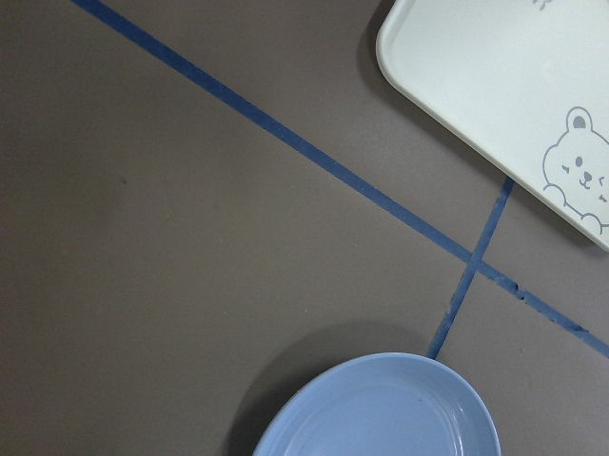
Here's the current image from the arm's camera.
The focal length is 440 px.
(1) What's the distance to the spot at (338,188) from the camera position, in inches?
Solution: 12.6
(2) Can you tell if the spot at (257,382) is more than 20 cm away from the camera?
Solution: Yes
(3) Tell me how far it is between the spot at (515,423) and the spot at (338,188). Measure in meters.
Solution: 0.251
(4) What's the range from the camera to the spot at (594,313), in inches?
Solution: 15.8
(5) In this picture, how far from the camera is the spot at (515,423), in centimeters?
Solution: 37.1
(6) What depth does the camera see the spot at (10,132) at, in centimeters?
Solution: 25.3
